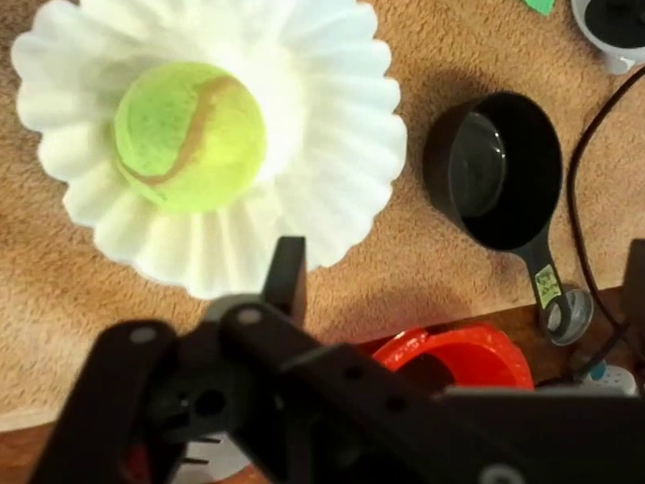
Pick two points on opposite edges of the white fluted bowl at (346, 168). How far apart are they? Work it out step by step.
True span ≈ 14.9 cm
Edges: (46, 172), (391, 57)
Apparent span = √((391 - 46)² + (172 - 57)²) = 364 px
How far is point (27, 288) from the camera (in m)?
0.263
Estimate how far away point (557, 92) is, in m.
0.394
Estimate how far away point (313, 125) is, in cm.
30.5
